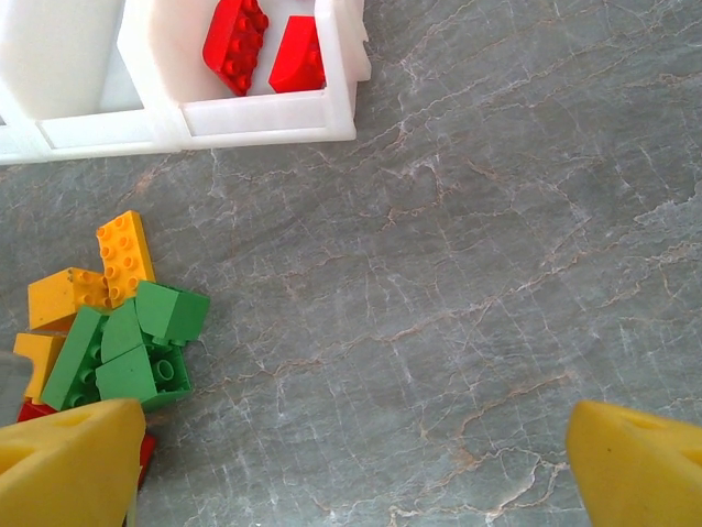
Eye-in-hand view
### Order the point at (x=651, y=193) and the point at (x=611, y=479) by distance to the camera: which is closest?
the point at (x=611, y=479)

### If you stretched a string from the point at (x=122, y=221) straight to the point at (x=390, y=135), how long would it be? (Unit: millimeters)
195 millimeters

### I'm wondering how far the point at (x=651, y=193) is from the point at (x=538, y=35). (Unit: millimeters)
114 millimeters

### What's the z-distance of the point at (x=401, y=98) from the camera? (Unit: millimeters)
270 millimeters

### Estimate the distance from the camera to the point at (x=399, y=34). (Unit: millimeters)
280 millimeters

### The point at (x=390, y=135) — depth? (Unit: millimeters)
268 millimeters

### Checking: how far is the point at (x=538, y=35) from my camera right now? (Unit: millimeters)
251 millimeters

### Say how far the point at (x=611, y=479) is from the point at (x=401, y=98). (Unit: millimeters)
241 millimeters

